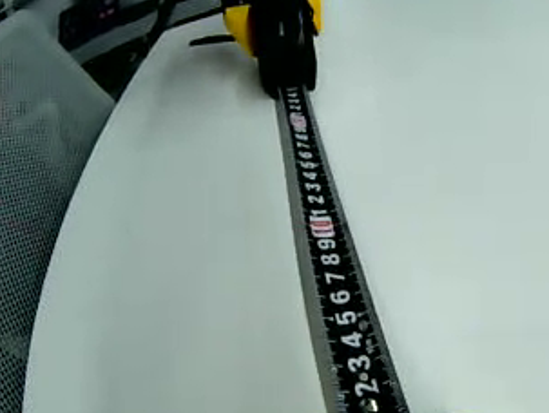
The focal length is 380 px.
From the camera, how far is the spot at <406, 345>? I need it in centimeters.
13.8 cm from the camera.
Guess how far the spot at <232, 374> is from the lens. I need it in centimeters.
It's roughly 14.5 cm from the lens.
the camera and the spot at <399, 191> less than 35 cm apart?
yes
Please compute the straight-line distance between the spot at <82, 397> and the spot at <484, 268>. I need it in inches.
Straight line: 7.9 in.
